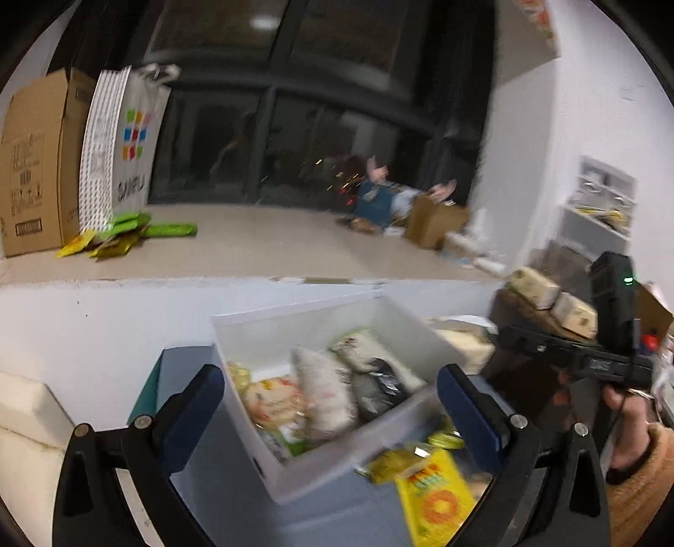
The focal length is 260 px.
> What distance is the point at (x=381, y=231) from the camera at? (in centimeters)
about 81.9 centimeters
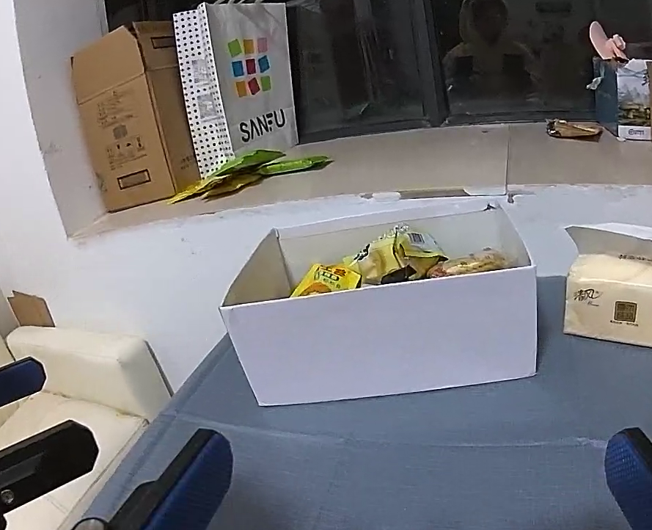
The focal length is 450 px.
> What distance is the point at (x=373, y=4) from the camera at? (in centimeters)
about 100.1 centimeters
